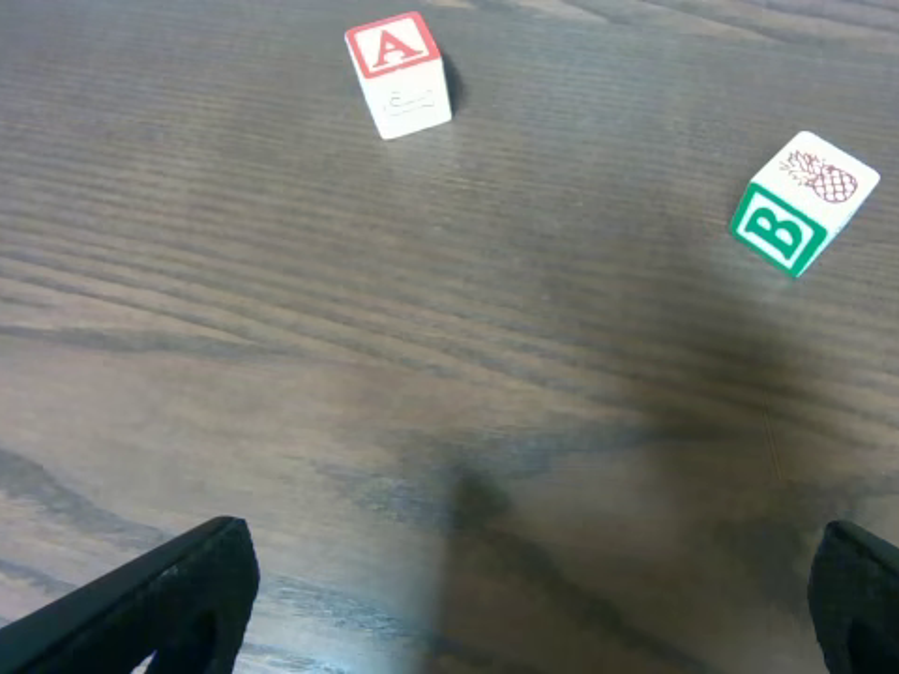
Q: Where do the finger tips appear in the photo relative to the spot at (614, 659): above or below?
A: Above
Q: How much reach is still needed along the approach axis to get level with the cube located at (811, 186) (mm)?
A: 123 millimeters
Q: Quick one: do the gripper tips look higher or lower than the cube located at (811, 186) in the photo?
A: Lower
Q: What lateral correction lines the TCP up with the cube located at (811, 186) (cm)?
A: Right: 9.1 centimeters
